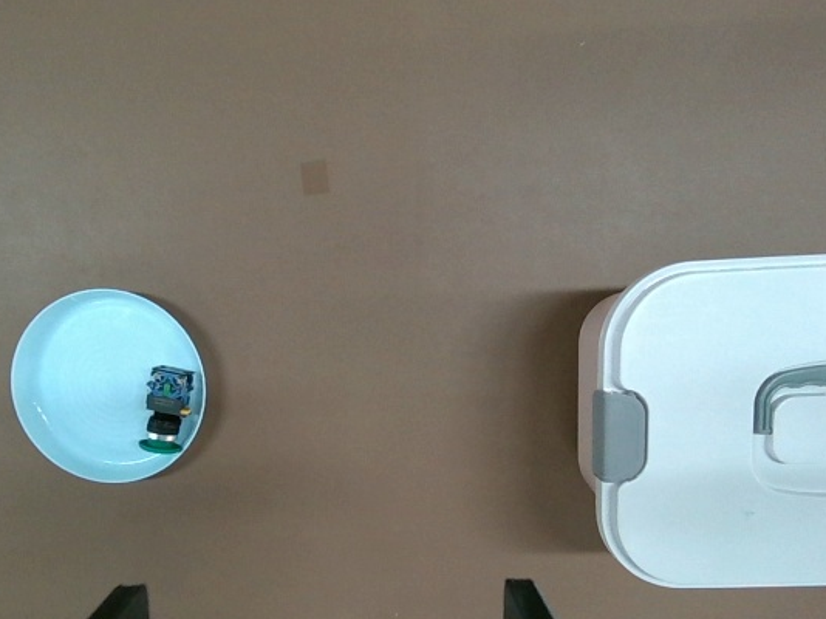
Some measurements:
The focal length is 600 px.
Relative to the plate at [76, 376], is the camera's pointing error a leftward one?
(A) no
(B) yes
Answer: (A) no
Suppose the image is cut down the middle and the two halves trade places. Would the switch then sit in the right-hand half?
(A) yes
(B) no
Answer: (A) yes
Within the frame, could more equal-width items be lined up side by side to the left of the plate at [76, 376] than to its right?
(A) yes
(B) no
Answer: (B) no
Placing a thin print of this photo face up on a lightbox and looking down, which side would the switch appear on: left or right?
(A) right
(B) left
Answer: (B) left
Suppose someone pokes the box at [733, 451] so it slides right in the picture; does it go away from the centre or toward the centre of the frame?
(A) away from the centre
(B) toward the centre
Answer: (A) away from the centre
